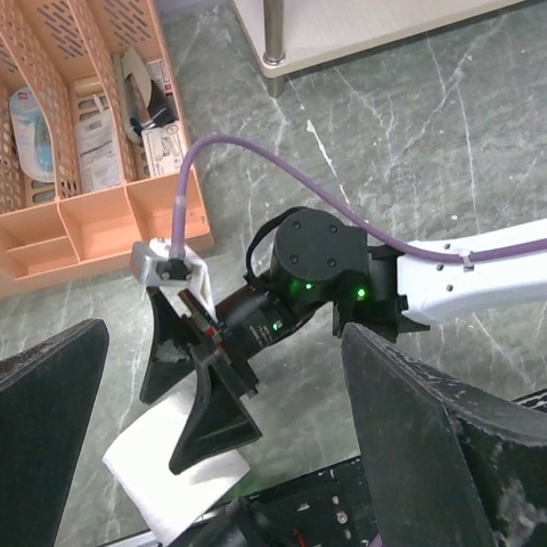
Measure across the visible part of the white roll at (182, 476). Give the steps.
Actual size ≈ 10.1 cm
Edges: (137, 418), (208, 509)
Size in the image = √((208 - 137)² + (509 - 418)²) = 115 px
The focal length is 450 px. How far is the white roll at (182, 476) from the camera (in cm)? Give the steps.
Distance from the camera = focal length × actual size / size in the image = 450 × 10.1 / 115 = 39.5 cm
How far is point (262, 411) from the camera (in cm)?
50.4
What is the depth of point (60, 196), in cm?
52.6
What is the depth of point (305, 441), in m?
0.49
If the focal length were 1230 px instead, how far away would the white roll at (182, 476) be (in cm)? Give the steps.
Distance from the camera = focal length × actual size / size in the image = 1230 × 10.1 / 115 = 108.0 cm
